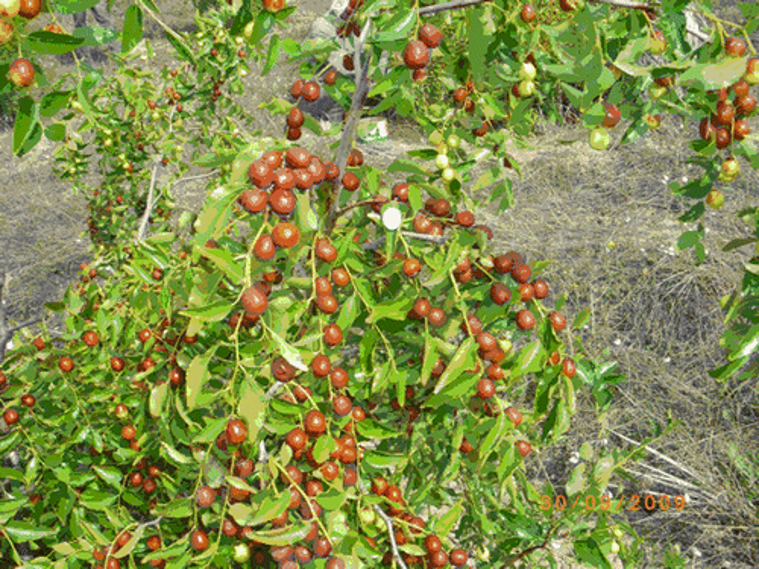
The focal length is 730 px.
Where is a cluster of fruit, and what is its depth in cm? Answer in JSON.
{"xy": [422, 50], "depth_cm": 61.0}
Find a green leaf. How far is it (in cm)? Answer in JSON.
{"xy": [477, 43], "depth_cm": 59.0}
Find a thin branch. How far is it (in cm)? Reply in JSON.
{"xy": [351, 120], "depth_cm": 69.6}
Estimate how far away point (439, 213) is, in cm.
79.2
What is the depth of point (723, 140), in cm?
67.5
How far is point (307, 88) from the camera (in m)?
0.764
